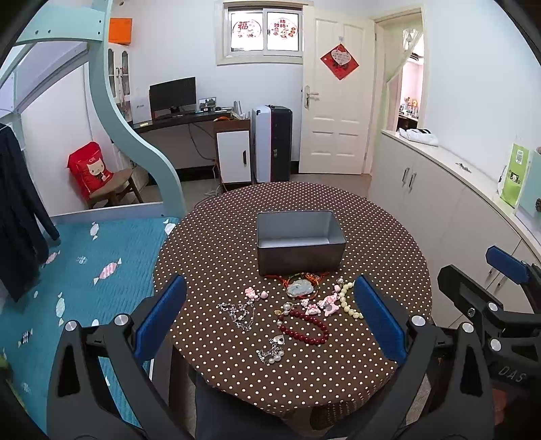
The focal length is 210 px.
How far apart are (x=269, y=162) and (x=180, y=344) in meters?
1.83

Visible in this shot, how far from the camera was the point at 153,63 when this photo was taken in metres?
1.47

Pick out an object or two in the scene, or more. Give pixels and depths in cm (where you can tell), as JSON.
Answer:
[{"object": "dark red bead bracelet", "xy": [309, 330]}, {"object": "cream bead bracelet", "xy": [348, 303]}, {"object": "round desk", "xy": [216, 250], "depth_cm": 40.0}, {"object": "silver chain", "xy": [242, 313]}, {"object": "grey metal box", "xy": [301, 245]}]

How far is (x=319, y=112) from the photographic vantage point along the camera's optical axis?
2.01 m

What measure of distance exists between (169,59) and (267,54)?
1066 mm

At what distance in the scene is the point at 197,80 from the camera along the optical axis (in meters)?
1.73

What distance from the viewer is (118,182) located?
1.37 m

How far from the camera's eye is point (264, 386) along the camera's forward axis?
196 mm

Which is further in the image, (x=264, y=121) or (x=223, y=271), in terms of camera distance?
(x=264, y=121)

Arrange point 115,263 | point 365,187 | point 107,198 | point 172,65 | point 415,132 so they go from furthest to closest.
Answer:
1. point 365,187
2. point 172,65
3. point 107,198
4. point 415,132
5. point 115,263

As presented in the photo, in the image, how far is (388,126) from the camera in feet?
6.99

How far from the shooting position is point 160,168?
78.5 centimetres

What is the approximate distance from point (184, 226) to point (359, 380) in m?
0.46

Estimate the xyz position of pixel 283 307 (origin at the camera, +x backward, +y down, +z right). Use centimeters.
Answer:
(-29.3, 13.4, 1.9)

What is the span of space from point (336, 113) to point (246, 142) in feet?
3.72

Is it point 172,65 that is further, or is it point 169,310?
point 172,65

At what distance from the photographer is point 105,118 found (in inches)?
23.60

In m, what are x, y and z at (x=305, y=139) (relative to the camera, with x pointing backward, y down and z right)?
(-2.179, -0.873, 0.386)
